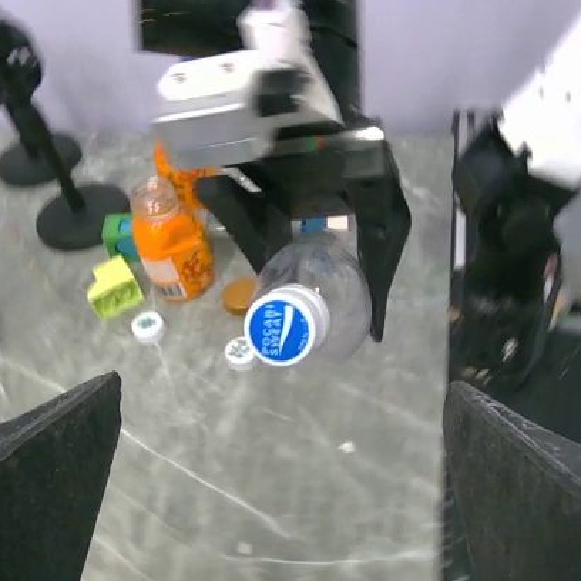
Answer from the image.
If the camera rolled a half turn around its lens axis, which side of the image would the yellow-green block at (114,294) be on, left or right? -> right
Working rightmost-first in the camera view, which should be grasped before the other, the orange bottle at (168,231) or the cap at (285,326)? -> the cap
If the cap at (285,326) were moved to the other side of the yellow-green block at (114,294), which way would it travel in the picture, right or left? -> left
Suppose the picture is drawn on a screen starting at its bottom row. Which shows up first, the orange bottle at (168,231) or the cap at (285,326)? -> the cap
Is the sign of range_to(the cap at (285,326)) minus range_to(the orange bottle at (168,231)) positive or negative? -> negative
